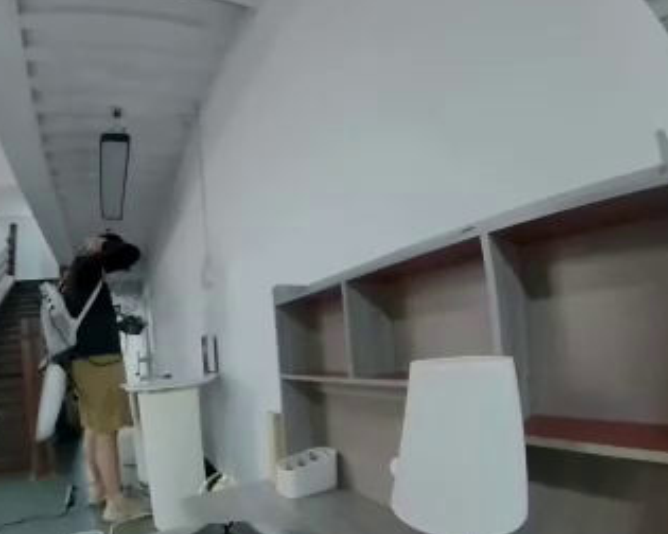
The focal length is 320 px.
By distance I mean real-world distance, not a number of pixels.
- direct distance pixel (355, 136)–pixel (132, 136): 7 ft.
- range to pixel (219, 388): 5 ft.
- pixel (132, 136) vs pixel (370, 96) closest: Pixel (370, 96).
- Euclidean distance pixel (264, 206) to pixel (85, 162): 7 ft.
